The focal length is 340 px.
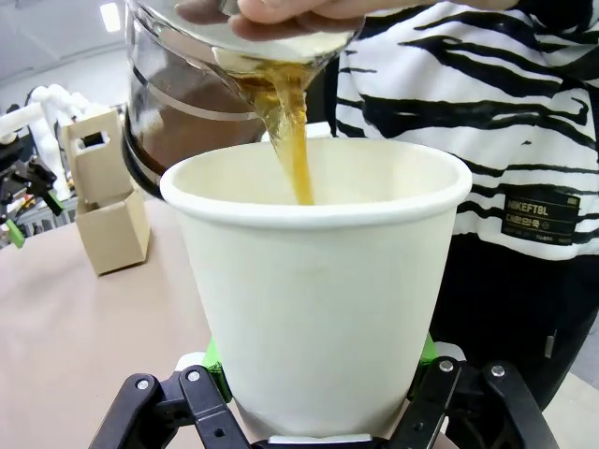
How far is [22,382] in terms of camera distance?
23.4cm

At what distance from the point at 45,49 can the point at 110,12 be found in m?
1.388

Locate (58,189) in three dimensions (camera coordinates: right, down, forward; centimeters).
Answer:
(-152.0, -27.0, 176.3)

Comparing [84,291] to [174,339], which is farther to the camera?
[84,291]

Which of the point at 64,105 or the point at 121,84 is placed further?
the point at 121,84

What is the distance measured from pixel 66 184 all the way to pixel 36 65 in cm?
445.2

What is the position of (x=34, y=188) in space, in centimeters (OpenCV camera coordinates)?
(-39.7, -6.5, 39.7)

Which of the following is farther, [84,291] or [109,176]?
[109,176]

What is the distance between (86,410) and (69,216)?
2.145m

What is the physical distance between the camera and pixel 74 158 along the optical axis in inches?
16.83

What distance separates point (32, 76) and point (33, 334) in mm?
6637

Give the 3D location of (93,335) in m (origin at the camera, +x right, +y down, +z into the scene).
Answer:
(-0.221, 0.111, 0.308)

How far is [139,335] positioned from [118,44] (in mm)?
6464

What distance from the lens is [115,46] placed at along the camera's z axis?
482.1 centimetres

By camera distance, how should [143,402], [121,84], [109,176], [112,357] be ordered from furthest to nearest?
[121,84]
[109,176]
[112,357]
[143,402]

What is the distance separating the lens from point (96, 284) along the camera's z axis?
0.415 metres

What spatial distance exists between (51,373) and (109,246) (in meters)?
0.217

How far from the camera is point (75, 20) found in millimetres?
2854

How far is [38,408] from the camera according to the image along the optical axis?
0.206 meters

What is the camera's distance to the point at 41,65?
13.413 ft

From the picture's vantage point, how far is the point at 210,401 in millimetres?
84

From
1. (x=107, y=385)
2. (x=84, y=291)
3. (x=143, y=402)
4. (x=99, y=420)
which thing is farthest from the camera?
(x=84, y=291)

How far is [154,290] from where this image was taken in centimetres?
38.6
